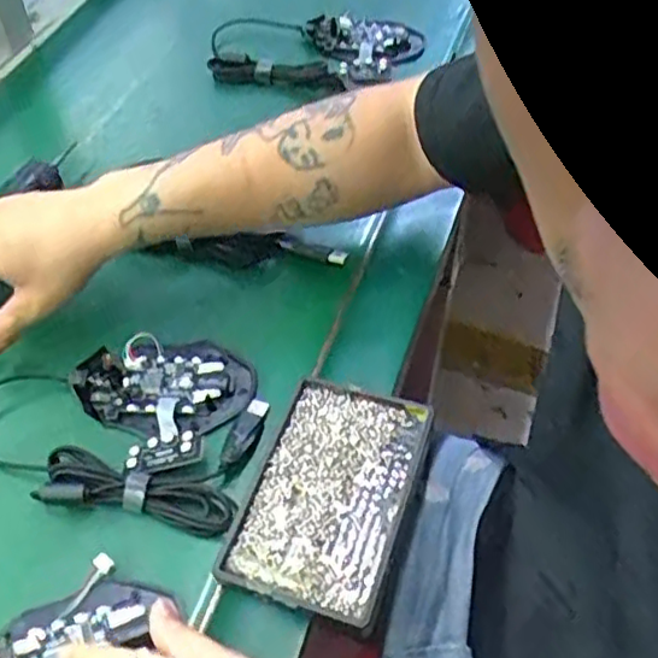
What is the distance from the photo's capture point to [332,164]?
48.8cm

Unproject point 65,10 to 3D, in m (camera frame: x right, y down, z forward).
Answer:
(-0.309, -0.374, 0.854)

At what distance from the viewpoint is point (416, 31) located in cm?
77.5

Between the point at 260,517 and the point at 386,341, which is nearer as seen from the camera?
the point at 260,517

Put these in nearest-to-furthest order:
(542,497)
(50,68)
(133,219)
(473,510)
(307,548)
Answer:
(542,497) → (307,548) → (133,219) → (473,510) → (50,68)

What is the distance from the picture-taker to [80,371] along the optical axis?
491 millimetres

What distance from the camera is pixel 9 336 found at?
1.601 feet

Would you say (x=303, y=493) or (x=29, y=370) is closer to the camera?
(x=303, y=493)

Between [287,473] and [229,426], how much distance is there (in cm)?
5.7

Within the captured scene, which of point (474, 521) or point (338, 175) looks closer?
point (338, 175)

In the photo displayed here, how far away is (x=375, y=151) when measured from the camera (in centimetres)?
49.2

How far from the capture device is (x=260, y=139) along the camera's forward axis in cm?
49.2

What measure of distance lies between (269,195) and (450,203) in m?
0.17

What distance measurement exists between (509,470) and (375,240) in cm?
22.0

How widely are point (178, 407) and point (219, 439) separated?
0.04 metres

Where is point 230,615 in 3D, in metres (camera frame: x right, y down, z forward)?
(-0.053, 0.155, 0.395)

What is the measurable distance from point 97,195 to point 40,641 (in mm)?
267

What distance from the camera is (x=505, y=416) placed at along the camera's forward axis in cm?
142.2

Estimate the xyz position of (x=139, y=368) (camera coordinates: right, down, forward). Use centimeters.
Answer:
(-12.9, 2.7, 49.3)

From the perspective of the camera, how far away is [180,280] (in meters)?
0.56

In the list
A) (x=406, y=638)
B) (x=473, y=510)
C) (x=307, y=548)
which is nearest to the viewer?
(x=307, y=548)

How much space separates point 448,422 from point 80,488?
3.536 ft

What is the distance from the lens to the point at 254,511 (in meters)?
0.42
